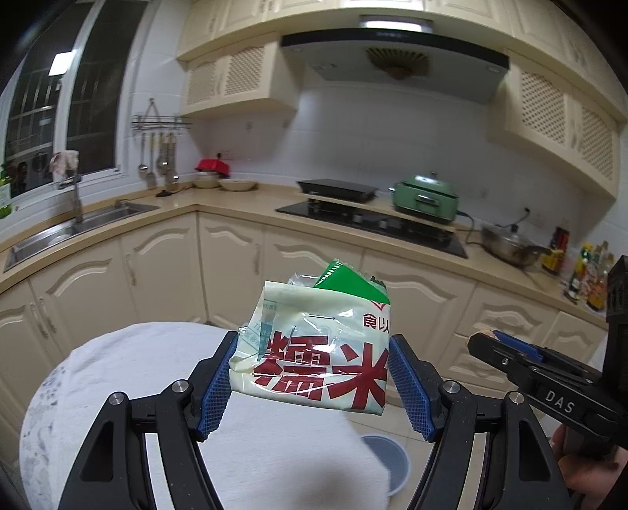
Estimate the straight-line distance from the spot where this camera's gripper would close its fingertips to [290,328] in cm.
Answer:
2.7

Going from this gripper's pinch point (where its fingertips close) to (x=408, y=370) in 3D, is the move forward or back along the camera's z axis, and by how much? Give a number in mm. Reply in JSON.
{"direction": "back", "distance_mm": 41}

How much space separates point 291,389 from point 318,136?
4.656 ft

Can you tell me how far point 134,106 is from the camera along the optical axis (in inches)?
35.94

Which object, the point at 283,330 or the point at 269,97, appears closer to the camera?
the point at 283,330

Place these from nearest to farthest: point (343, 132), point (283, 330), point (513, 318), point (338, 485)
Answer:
1. point (283, 330)
2. point (338, 485)
3. point (513, 318)
4. point (343, 132)

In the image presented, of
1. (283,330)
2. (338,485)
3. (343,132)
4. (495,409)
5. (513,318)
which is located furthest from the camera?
(343,132)

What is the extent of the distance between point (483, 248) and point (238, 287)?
3.585 feet

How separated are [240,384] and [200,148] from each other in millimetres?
1839

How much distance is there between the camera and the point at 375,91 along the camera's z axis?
103.3 centimetres

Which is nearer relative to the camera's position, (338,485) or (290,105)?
(338,485)

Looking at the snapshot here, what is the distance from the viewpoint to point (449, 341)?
2.674 feet

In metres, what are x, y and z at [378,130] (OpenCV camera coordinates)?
(0.313, -0.755, 1.117)

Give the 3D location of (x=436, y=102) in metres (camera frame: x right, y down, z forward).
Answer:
(0.592, -0.874, 0.938)

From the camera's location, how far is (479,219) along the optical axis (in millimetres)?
1077

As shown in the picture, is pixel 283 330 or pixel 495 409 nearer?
pixel 495 409

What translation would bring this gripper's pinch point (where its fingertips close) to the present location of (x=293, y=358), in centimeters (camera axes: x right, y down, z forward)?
(-1.0, -0.2, -3.0)

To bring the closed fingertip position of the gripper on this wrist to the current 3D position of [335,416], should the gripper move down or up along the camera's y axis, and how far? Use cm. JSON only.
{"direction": "down", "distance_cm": 13.6}

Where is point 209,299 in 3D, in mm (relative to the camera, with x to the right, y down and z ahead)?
(-575, 112, 1258)

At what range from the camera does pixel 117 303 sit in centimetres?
76.8

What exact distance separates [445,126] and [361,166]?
50.0 centimetres

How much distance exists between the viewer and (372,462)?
8.77 inches

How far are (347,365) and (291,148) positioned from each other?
1472 mm

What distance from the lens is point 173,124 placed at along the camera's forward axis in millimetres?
1201

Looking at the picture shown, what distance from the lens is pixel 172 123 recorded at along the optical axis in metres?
1.19

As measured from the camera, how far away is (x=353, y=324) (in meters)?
0.11

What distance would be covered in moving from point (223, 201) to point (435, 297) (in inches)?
39.04
